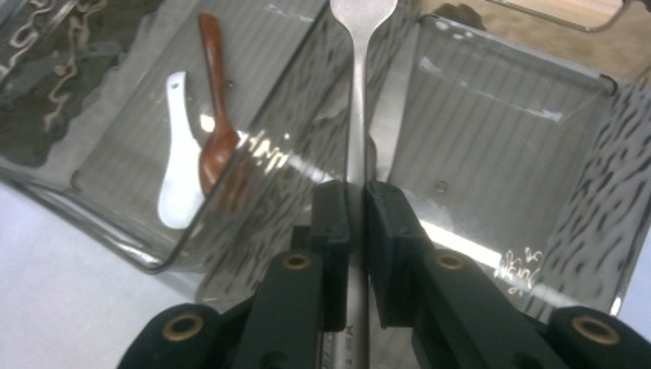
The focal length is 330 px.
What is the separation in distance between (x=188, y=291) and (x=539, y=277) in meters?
0.23

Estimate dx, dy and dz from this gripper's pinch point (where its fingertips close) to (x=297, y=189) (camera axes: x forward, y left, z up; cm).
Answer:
(12.2, 2.8, 0.3)

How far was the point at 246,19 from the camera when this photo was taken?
0.28 m

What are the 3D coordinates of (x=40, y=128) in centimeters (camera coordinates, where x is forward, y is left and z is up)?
(25.1, 21.6, 4.3)

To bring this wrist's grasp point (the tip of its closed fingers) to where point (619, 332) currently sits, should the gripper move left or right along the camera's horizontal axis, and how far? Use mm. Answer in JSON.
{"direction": "right", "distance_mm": 37}

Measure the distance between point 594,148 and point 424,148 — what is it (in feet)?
0.35

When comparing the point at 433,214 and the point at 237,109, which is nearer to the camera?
the point at 433,214

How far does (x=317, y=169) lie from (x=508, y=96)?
0.15 meters

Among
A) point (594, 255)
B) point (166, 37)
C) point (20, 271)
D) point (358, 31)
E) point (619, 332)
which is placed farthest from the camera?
point (166, 37)

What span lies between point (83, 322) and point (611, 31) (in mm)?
394

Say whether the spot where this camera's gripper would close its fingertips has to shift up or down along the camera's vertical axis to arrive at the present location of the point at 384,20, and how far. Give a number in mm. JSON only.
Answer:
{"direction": "up", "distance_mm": 56}

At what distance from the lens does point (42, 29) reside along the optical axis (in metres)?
0.23

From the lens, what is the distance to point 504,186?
0.729 feet

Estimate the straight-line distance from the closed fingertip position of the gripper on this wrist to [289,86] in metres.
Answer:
0.10

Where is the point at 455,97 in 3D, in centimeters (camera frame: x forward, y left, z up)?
(24.4, -9.5, 6.4)

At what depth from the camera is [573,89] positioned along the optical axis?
236 millimetres

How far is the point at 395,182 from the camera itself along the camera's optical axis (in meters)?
0.23

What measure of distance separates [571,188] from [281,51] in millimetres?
232

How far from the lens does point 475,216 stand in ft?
0.72

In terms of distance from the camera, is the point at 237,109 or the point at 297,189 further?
the point at 237,109

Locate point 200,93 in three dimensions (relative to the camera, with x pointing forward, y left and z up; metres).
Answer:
(0.268, 0.100, 0.073)

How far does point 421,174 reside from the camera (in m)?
0.23

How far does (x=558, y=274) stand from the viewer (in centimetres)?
18.5

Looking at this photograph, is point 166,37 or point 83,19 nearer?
point 83,19

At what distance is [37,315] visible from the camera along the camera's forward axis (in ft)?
0.76

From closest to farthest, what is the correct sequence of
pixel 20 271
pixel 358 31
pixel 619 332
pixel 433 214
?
pixel 619 332, pixel 358 31, pixel 433 214, pixel 20 271

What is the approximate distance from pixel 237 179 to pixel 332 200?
10.5 cm
